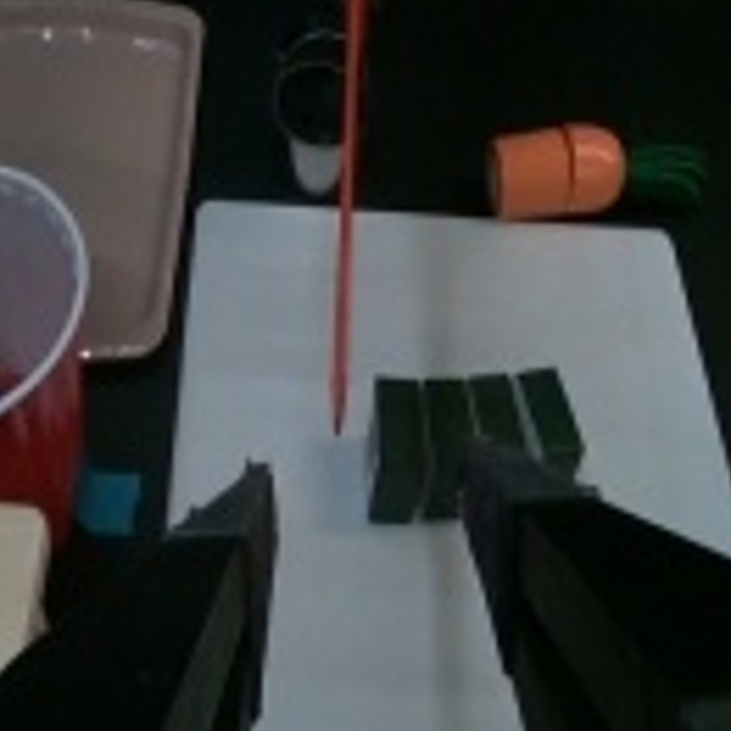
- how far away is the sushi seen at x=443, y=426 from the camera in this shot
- Somewhere near 15.7 in.
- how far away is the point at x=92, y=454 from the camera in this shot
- Somewhere near 16.4 in.
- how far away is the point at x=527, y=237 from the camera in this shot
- Somewhere near 20.5 in.
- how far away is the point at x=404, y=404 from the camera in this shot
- Somewhere near 15.9 in.
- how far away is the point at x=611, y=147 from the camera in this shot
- Somewhere near 20.5 in.
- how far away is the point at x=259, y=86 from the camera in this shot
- Somewhere near 22.6 in.
